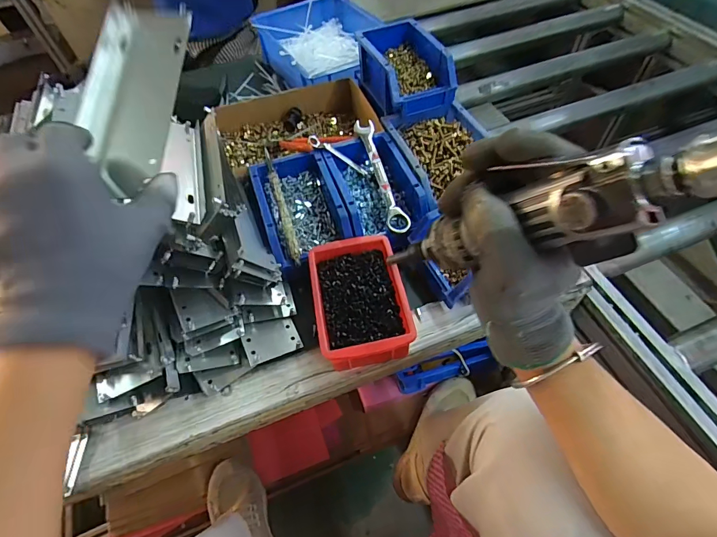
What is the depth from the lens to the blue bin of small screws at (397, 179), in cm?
53.5
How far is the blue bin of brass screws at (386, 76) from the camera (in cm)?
59.4
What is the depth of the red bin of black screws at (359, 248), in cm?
44.5
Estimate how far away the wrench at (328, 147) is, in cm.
54.9
